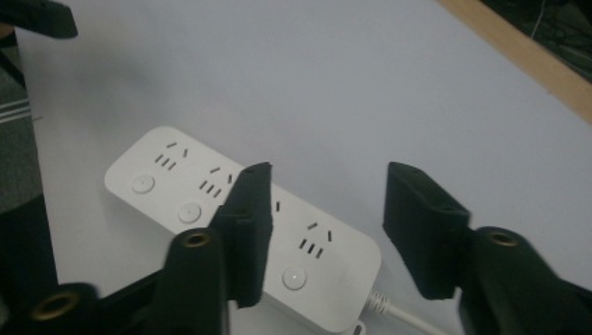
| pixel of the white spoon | can't see any white spoon |
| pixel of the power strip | [152, 173] |
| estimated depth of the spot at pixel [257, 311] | 210 mm |
